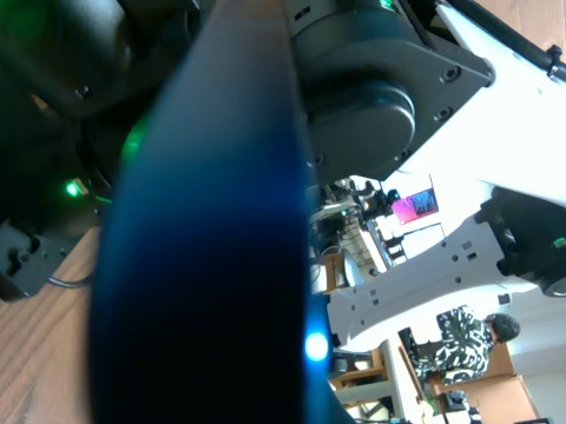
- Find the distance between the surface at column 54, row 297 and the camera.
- 0.289 m
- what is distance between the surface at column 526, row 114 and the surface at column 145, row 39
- 0.145 m
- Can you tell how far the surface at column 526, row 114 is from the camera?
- 0.155 m
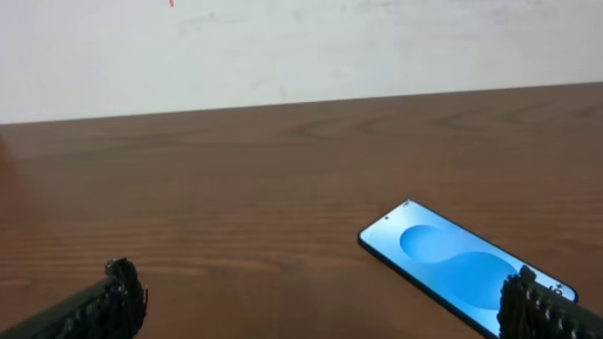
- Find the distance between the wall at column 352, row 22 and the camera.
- 0.550 m
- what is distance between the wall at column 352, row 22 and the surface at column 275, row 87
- 0.153 m
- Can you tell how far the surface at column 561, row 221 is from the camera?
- 0.331 m
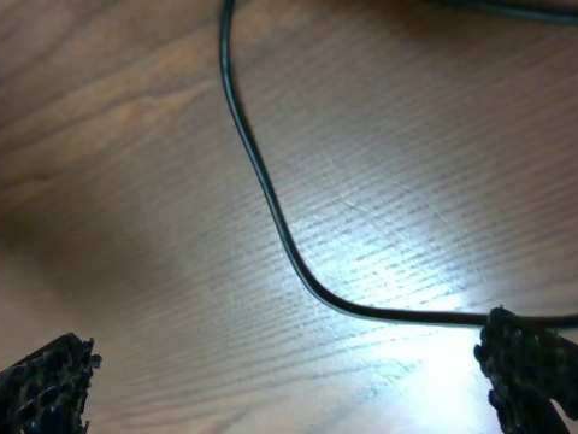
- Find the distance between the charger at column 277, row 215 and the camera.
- 0.198 m
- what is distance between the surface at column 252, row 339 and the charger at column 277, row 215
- 0.081 m
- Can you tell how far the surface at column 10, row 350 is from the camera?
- 0.258 m
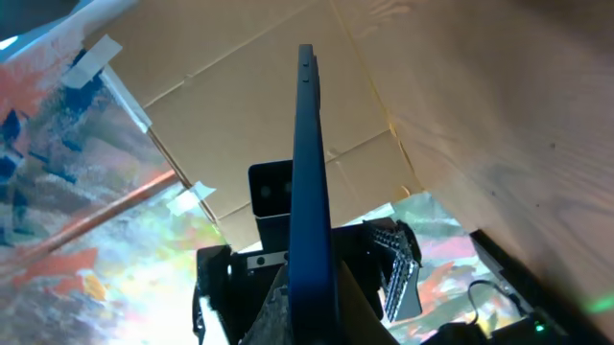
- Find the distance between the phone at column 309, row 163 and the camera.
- 0.091 m
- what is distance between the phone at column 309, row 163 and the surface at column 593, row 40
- 0.175 m
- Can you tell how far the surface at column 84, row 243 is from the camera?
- 0.974 m
